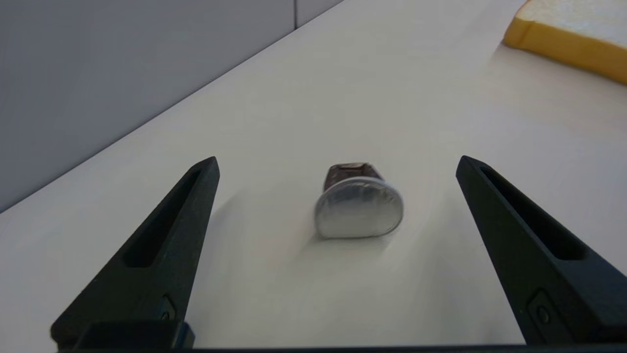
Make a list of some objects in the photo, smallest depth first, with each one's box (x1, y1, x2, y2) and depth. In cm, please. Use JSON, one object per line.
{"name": "brown coffee capsule", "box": [314, 163, 403, 238], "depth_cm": 12.2}
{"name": "yellow sponge", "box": [504, 0, 627, 84], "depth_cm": 20.6}

